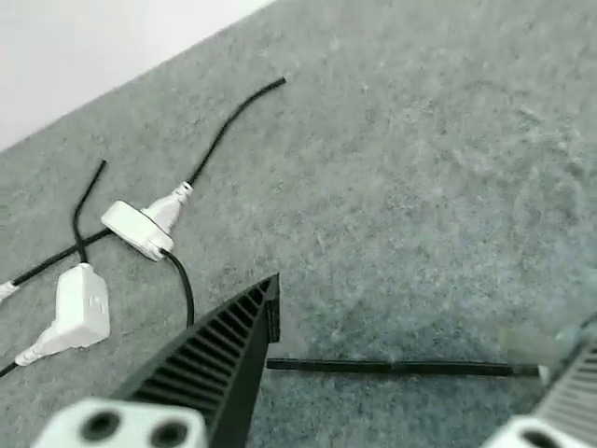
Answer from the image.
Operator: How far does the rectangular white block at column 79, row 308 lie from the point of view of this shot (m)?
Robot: 0.264 m or so.
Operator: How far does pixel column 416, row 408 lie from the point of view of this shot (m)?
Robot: 0.192 m or so.
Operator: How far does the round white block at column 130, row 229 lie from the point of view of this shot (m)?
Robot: 0.283 m or so.
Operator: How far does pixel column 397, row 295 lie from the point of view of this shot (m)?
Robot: 0.220 m or so.
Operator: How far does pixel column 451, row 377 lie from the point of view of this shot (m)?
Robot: 0.193 m or so.
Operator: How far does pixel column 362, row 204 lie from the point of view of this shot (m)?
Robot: 0.256 m or so.
